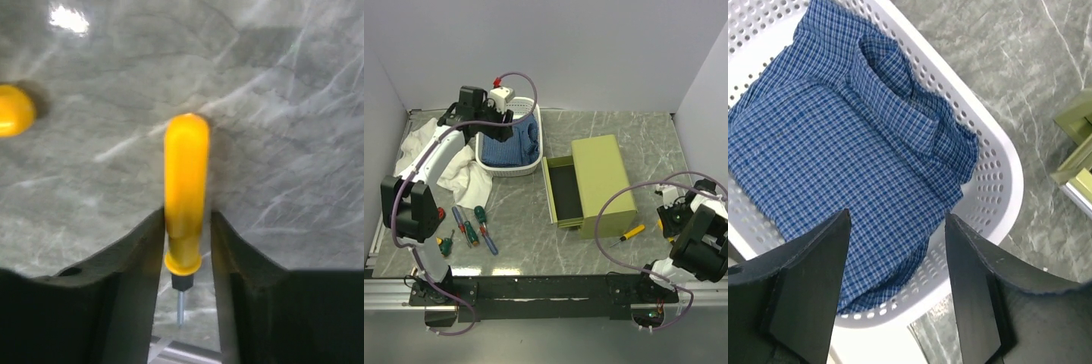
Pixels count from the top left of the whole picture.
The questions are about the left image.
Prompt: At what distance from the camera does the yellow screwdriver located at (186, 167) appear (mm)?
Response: Depth: 116 mm.

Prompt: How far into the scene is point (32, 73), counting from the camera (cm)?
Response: Approximately 11.6 cm.

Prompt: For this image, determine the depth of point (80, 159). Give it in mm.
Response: Maybe 138 mm.

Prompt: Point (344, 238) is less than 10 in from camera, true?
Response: yes

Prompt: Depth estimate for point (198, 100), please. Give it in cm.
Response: Depth: 11.5 cm.

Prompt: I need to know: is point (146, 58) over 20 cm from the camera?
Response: no

